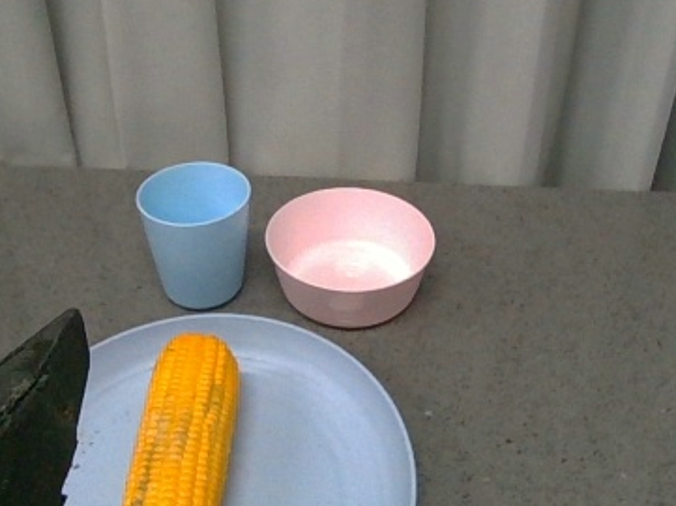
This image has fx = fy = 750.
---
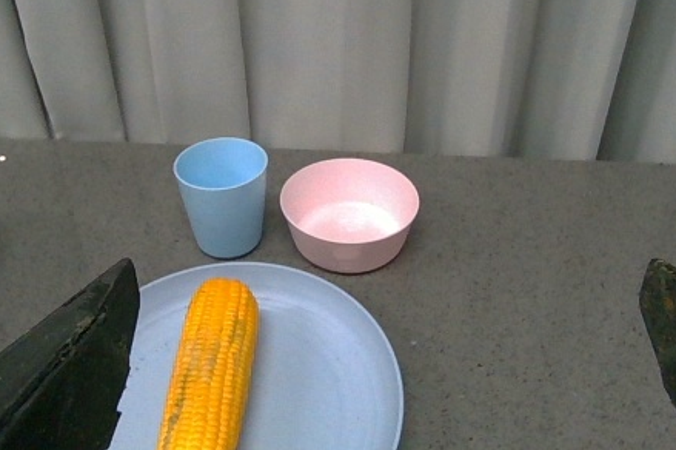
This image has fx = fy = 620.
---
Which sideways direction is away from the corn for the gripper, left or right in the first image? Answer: Right.
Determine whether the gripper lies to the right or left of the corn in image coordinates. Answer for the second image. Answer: Right.
